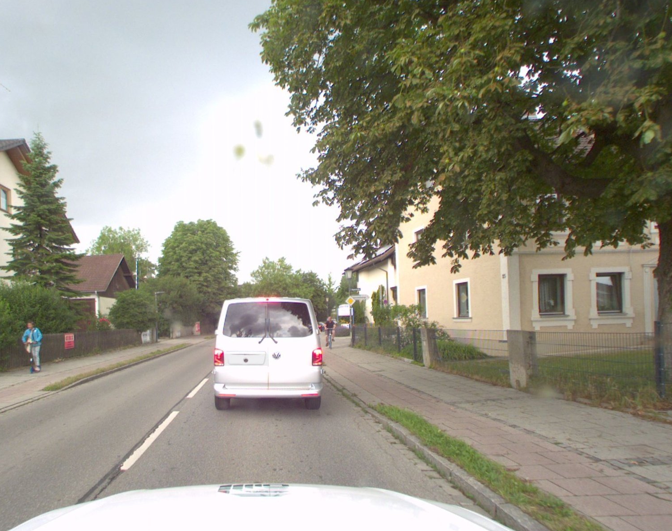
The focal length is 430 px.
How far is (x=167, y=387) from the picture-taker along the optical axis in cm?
950

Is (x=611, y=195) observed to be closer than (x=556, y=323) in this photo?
Yes

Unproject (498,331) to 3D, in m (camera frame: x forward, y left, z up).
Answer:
(16.22, -5.36, -2.33)

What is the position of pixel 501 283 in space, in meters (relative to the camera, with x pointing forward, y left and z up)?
(16.15, -5.35, -0.69)

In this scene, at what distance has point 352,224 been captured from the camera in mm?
9654

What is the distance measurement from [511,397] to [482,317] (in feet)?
30.6

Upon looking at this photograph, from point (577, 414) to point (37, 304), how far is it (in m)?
16.8

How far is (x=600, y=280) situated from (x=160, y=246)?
47.6 m

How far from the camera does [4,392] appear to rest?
8186 mm

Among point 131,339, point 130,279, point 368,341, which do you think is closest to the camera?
point 368,341

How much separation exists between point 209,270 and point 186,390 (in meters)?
44.2

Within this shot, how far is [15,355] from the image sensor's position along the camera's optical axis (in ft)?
38.7

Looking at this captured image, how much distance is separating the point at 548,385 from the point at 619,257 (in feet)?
33.9

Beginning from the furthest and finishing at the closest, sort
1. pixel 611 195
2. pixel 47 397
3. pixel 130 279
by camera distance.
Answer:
pixel 130 279 > pixel 47 397 > pixel 611 195

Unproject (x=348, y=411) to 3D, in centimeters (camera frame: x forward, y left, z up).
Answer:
(728, -17, -243)

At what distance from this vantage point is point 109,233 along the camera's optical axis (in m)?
46.3

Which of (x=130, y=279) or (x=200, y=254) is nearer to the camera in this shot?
(x=130, y=279)

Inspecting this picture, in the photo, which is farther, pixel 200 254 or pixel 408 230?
pixel 200 254

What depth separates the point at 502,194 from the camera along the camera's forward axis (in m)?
6.39

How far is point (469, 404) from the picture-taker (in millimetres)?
7515

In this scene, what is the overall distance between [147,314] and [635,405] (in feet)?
82.3

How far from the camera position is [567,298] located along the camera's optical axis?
639 inches

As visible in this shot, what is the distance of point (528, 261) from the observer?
15976 millimetres
